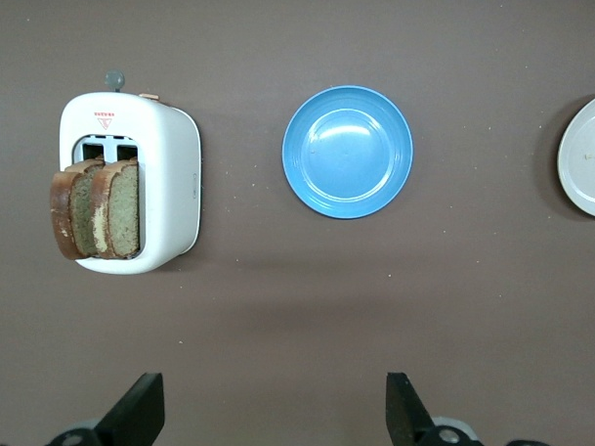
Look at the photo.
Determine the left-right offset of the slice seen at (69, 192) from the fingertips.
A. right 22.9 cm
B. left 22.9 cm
B

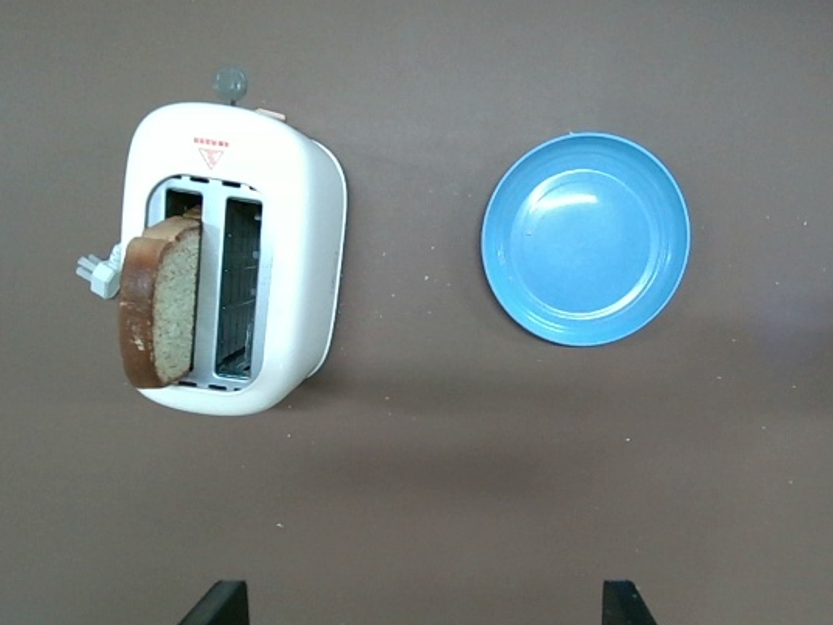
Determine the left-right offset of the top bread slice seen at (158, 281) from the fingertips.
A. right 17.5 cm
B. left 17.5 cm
B

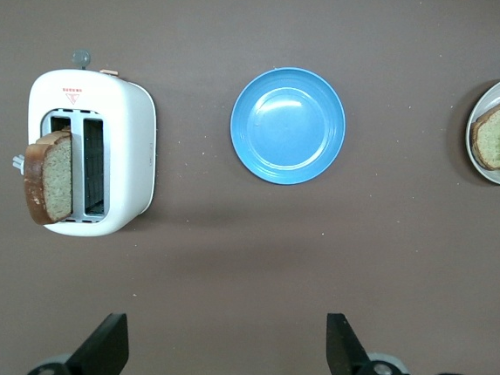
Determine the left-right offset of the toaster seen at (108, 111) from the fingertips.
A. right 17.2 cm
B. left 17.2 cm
B

